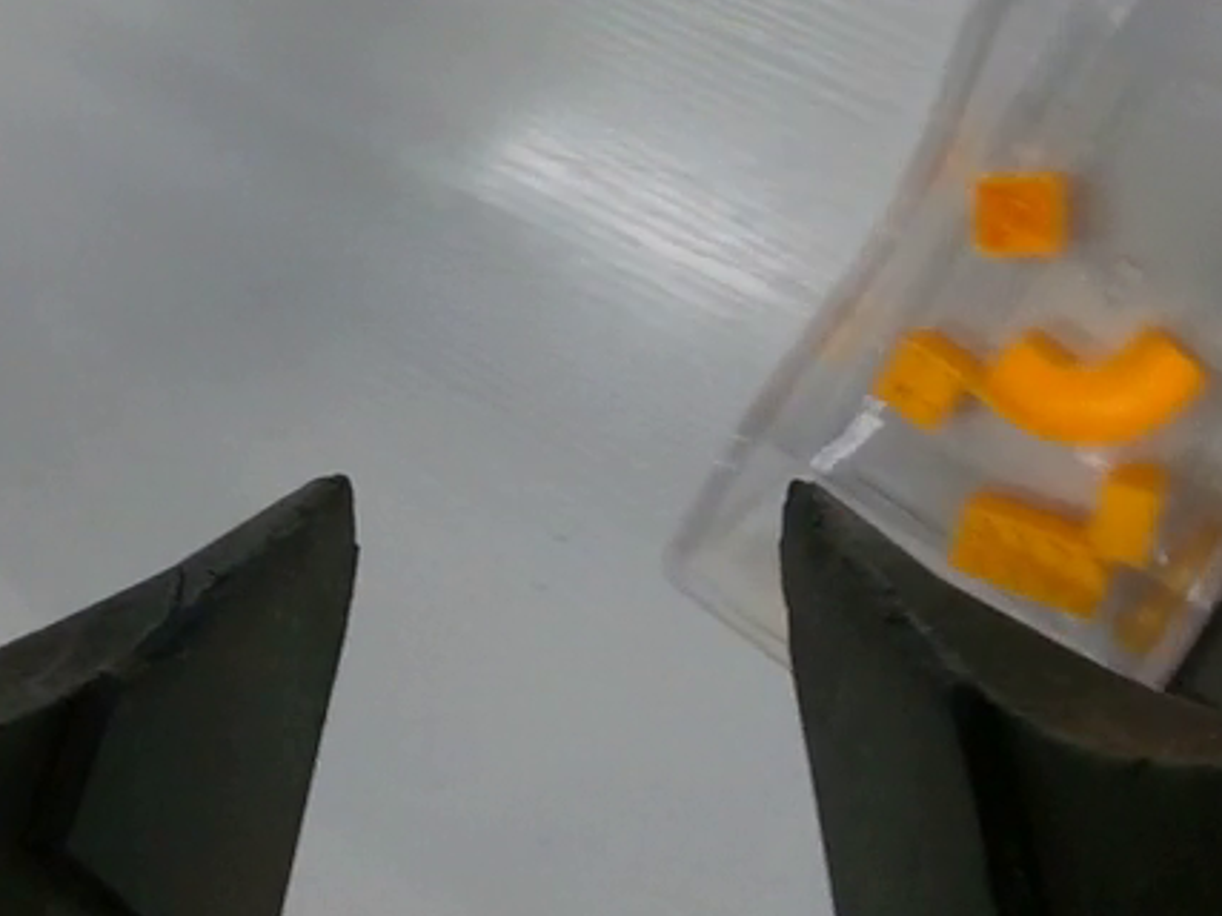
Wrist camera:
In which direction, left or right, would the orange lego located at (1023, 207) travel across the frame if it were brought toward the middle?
left

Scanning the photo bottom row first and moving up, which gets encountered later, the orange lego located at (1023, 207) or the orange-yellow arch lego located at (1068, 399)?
the orange lego

